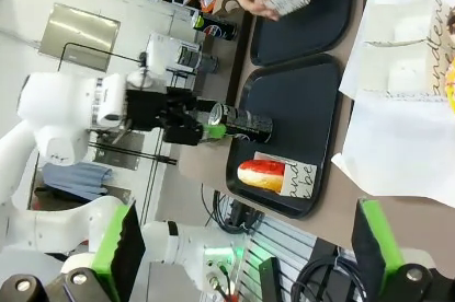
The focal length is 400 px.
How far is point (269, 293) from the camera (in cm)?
83.2
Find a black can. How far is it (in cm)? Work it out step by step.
Position in the image: (245, 125)
Edges: (236, 137), (244, 110)
Apparent size = √((244 − 236)² + (137 − 110)²) = 28 px
Real size ≈ 4.9 cm
Distance from the camera = focal length × real size / apparent size = 400 × 4.9 / 28 = 70.0 cm
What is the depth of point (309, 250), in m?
0.772
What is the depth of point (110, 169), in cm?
407.1
